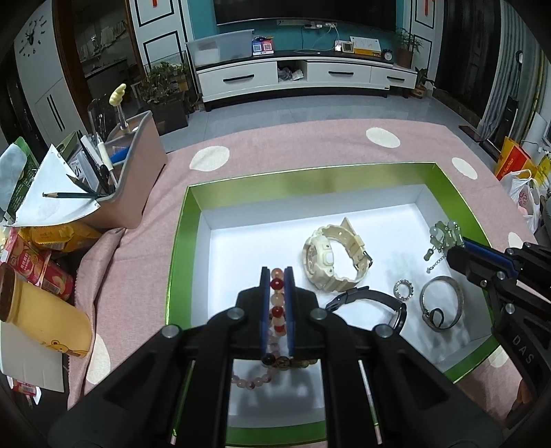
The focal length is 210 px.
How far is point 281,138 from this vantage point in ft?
1.17

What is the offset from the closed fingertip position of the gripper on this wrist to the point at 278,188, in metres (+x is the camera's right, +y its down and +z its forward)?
(0.004, -0.064, 0.071)

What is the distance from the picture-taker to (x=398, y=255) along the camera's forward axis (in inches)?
8.05

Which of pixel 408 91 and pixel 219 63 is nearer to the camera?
pixel 219 63

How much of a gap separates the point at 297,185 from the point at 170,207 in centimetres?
18.4

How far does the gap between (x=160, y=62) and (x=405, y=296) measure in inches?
82.81

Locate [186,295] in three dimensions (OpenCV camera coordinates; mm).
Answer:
(-69, 60, 146)

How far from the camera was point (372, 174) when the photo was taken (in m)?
0.20

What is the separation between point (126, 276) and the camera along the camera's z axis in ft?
0.68

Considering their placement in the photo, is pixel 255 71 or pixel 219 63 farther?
pixel 255 71

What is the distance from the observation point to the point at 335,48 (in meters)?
1.41

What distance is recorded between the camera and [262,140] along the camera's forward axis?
35.6 cm

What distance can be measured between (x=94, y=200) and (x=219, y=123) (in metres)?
1.34

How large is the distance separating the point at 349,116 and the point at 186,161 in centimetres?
138.9

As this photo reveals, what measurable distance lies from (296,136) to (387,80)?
188.8 centimetres

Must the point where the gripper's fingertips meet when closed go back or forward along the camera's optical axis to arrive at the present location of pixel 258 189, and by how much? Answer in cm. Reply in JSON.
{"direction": "forward", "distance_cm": 6.8}

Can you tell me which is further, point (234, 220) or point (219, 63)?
point (219, 63)

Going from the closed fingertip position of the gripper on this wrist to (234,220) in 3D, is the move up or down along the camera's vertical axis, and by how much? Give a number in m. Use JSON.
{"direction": "up", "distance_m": 0.032}

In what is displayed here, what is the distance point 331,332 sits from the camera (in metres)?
0.07

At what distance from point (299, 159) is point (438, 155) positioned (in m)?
0.29

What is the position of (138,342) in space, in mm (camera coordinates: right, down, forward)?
(-145, 130, 160)

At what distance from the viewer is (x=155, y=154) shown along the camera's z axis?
0.31 metres

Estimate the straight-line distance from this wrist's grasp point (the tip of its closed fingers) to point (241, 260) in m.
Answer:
0.09

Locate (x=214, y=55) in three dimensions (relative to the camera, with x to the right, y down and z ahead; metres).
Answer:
(-0.450, -1.195, 1.166)

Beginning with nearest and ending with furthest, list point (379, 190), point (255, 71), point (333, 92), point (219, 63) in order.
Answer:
point (379, 190) < point (219, 63) < point (255, 71) < point (333, 92)

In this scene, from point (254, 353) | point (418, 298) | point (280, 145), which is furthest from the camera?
point (280, 145)

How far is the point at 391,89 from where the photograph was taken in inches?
65.36
